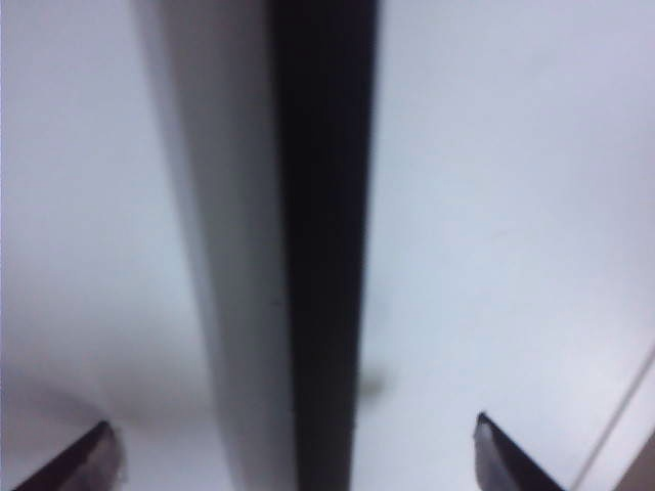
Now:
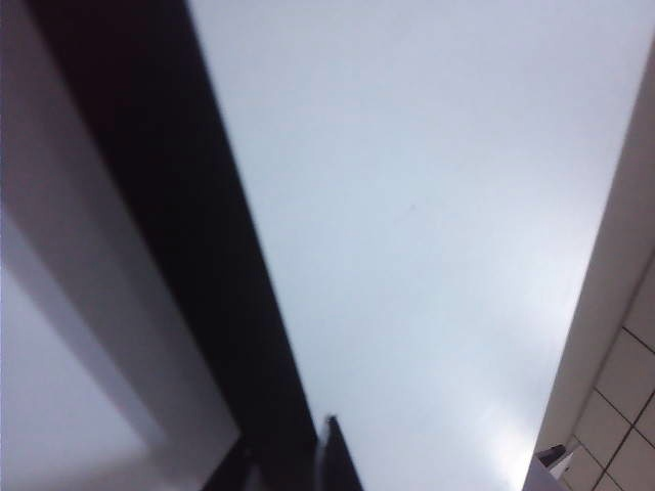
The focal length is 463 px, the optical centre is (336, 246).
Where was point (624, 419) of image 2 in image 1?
out of view
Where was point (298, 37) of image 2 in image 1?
out of view
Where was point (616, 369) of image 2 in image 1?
out of view
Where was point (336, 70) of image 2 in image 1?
out of view
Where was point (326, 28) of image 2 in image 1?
out of view
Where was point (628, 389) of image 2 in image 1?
out of view
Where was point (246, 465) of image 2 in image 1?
on the gripper
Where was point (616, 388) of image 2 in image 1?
out of view
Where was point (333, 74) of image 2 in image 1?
out of view
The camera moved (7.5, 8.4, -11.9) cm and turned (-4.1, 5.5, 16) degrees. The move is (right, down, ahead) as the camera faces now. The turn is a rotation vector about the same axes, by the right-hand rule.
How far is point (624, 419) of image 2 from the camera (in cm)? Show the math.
Same point in image 1: out of view, so can't triangulate
Depth by eye ≈ 217.7 cm
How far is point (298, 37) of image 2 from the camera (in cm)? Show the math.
Same point in image 1: out of view, so can't triangulate
Depth by eye ≈ 8.2 cm
